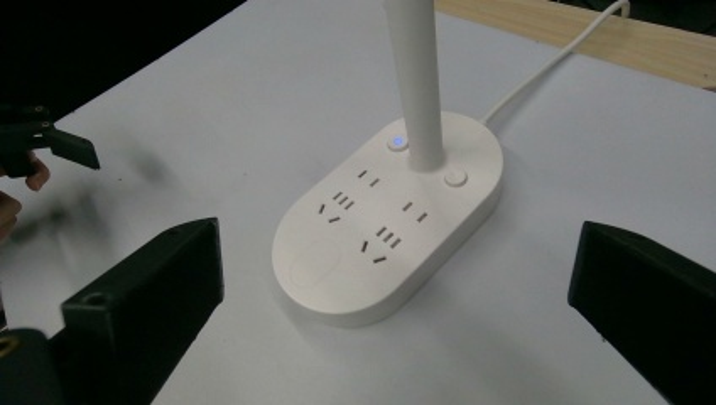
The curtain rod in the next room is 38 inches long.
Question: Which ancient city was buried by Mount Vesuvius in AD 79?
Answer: Pompeii was buried when Mount Vesuvius erupted in AD 79.

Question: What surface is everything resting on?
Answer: A plain, pale tabletop

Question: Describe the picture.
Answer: A white oval base with power sockets, two round buttons and an upright post sits between dark gripper jaws, with a white cord running behind it.

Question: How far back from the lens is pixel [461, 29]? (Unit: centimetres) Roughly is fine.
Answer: 37 centimeters

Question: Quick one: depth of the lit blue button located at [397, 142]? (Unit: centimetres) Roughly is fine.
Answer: 27 centimeters

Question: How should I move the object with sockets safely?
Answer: Unplug its cord first, then lift it by the base while keeping it upright.

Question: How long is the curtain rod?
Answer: 38 inches

